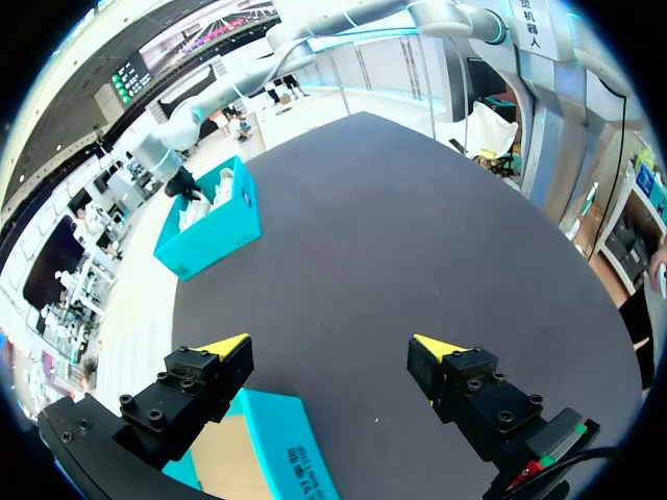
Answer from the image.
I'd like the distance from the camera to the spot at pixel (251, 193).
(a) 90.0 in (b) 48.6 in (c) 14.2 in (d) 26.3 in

d

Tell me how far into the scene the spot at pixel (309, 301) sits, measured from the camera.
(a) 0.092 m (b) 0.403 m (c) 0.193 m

b

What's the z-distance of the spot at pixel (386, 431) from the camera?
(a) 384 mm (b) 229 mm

b

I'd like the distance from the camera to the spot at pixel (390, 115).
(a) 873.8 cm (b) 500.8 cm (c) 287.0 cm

c

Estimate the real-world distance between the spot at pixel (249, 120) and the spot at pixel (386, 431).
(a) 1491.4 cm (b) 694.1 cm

b

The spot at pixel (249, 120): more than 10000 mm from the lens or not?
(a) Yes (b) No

b

